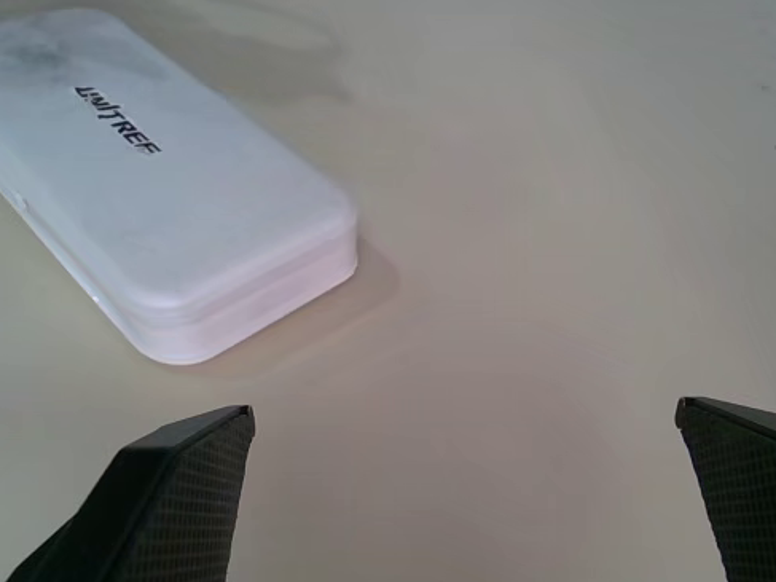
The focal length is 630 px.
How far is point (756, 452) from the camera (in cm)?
8.0
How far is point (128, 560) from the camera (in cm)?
6.0
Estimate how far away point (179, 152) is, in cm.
19.7
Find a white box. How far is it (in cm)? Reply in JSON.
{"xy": [192, 224], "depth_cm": 17.9}
